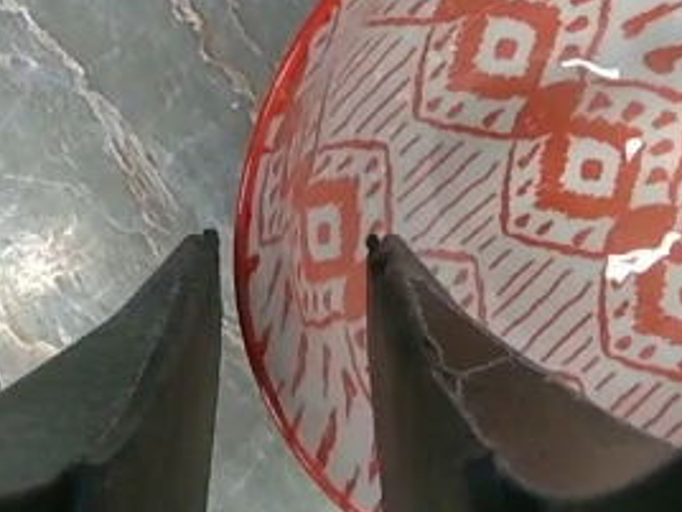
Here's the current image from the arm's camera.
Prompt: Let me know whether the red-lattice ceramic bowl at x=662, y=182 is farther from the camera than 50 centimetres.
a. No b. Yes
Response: a. No

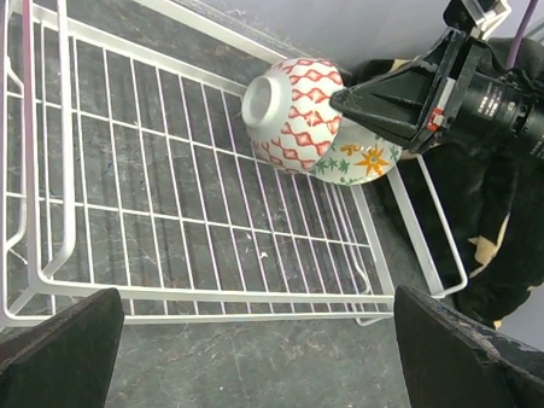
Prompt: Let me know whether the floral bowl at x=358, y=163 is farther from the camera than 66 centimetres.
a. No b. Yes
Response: a. No

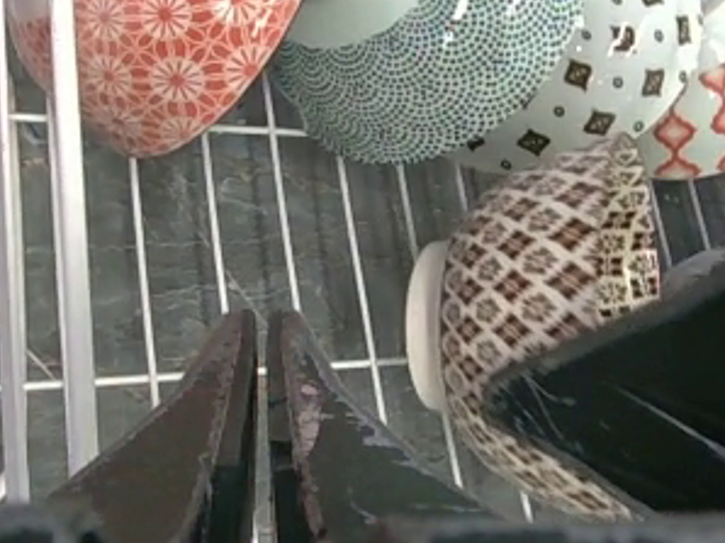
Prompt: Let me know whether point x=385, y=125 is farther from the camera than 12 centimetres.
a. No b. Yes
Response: b. Yes

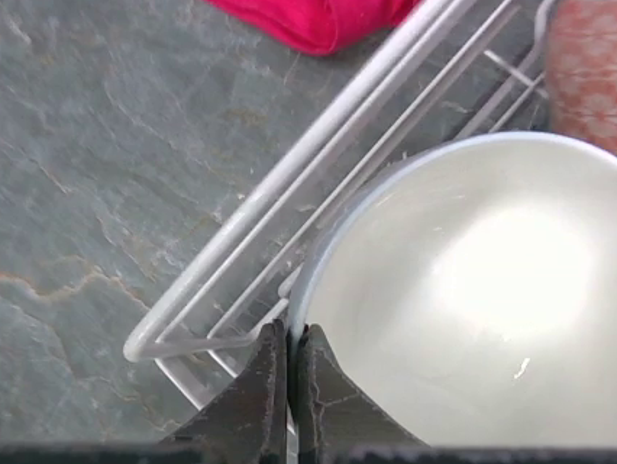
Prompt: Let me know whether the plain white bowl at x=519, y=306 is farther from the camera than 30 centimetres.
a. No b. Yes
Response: a. No

